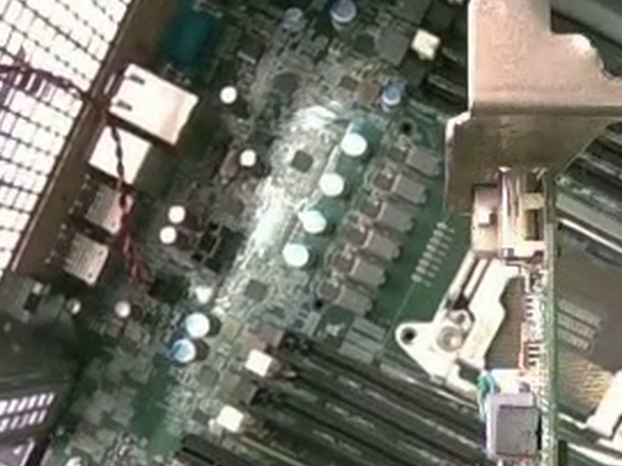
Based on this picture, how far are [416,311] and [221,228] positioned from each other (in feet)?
0.232

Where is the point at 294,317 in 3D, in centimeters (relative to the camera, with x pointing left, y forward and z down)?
(0.5, 31.2, 2.9)

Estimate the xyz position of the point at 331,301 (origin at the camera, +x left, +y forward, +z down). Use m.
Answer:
(-0.007, 0.308, 0.023)

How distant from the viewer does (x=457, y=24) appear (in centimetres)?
30.5

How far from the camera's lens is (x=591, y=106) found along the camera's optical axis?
116mm

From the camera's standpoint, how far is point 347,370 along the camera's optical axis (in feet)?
0.999

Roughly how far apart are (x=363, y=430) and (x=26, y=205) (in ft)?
0.412

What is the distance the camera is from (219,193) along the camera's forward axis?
1.052 ft

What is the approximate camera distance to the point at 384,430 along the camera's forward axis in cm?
30.2

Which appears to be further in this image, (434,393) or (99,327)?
(99,327)

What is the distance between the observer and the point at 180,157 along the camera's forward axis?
0.320 metres

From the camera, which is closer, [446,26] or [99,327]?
[446,26]

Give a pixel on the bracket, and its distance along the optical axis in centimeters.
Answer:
(531, 92), 11.8 centimeters

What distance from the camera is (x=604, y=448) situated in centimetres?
29.0

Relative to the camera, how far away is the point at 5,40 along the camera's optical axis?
24.0 cm

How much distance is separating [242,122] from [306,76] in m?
0.027

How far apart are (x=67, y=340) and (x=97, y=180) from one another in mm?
59

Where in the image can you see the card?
(515, 430)
